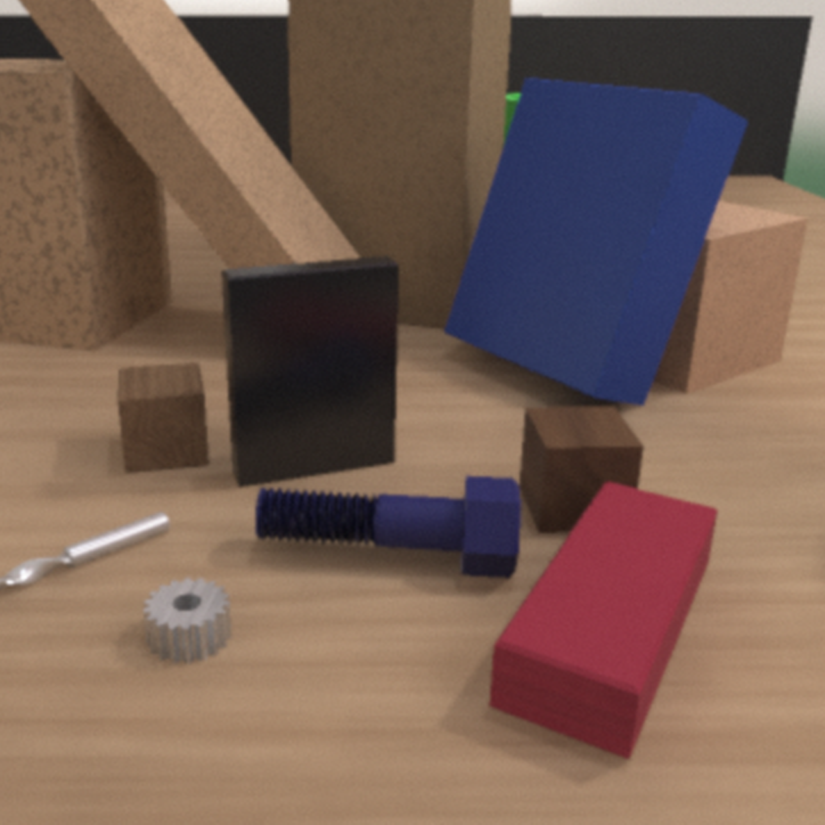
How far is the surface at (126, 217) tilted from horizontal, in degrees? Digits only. 90
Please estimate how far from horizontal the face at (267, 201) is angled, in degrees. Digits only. 51
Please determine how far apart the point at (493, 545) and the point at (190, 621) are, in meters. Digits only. 0.084
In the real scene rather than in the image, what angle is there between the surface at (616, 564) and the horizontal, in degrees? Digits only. 0
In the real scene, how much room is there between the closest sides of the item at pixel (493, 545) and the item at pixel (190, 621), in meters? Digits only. 0.026
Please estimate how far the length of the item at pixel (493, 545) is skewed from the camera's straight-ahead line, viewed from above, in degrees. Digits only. 88
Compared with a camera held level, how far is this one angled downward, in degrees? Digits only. 24
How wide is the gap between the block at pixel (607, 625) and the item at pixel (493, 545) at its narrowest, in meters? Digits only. 0.012
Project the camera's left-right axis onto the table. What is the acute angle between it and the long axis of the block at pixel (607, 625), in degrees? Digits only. 63
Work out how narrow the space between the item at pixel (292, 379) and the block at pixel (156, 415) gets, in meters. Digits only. 0.011
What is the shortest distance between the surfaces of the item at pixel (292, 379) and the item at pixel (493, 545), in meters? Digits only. 0.032
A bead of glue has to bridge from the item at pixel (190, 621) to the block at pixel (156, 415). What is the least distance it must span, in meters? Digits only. 0.084
